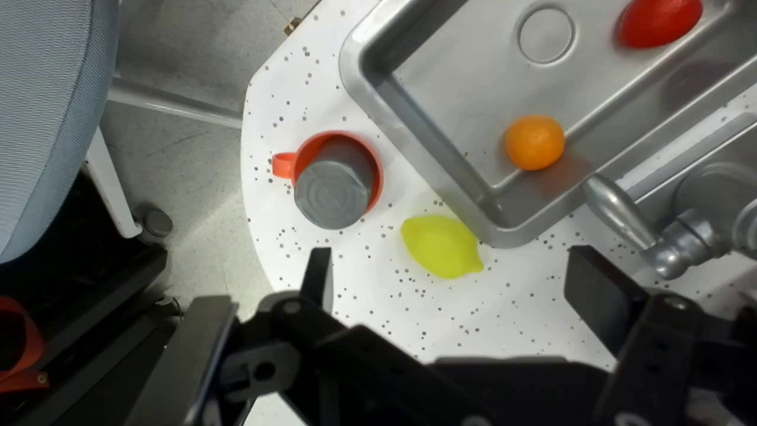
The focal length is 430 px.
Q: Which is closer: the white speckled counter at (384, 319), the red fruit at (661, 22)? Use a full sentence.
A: Between the red fruit at (661, 22) and the white speckled counter at (384, 319), the nearer to the camera turns out to be the red fruit.
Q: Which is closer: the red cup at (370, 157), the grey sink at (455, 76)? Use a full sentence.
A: Between the grey sink at (455, 76) and the red cup at (370, 157), the nearer to the camera turns out to be the red cup.
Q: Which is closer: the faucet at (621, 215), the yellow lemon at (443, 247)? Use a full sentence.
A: Between the yellow lemon at (443, 247) and the faucet at (621, 215), the nearer to the camera turns out to be the faucet.
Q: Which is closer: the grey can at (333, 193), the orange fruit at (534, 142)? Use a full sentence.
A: Between the orange fruit at (534, 142) and the grey can at (333, 193), the nearer to the camera turns out to be the grey can.
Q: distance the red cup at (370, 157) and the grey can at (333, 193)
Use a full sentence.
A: The actual distance between the red cup at (370, 157) and the grey can at (333, 193) is close to 0.040 m.
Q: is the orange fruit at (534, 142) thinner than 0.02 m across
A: Nope
